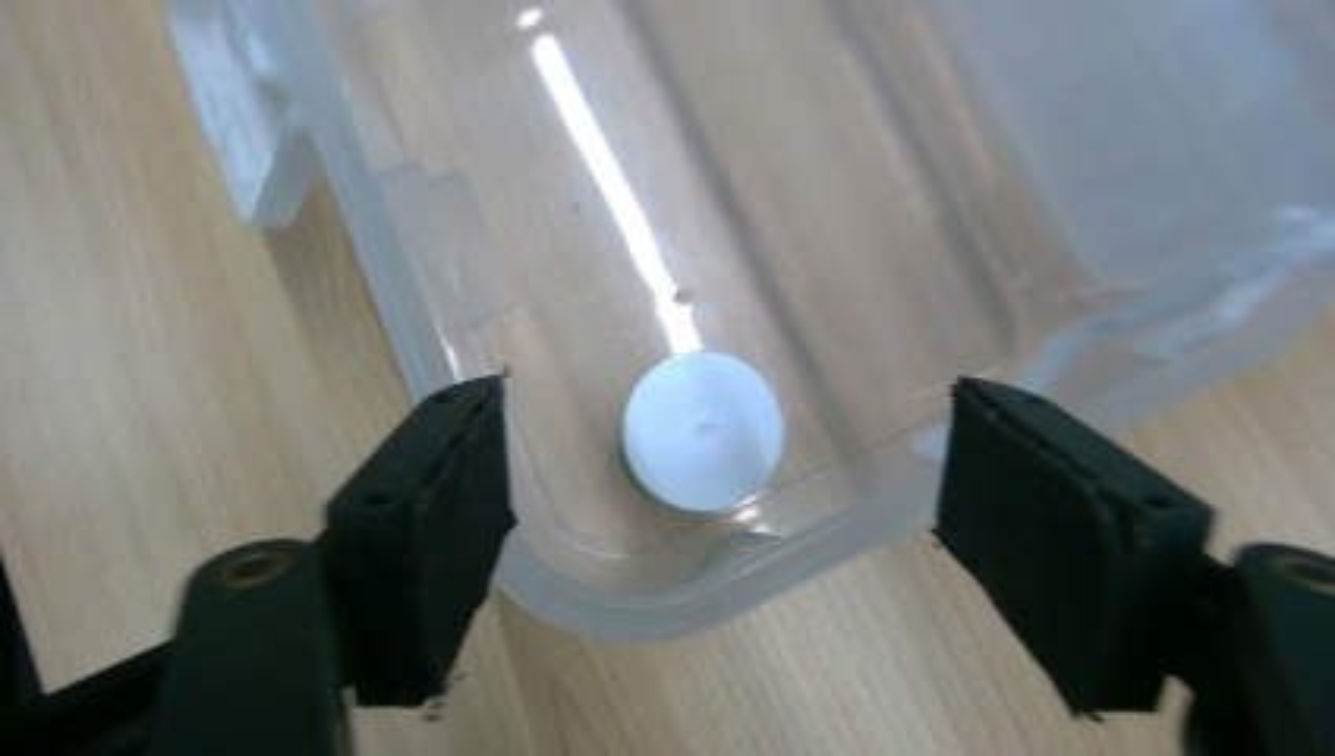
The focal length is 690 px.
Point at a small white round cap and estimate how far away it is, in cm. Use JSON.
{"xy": [703, 429], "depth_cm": 20.0}
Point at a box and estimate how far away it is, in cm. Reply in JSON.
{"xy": [395, 297], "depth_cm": 12.6}
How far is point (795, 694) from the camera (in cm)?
21.3
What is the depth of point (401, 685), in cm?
7.1
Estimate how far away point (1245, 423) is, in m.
0.243
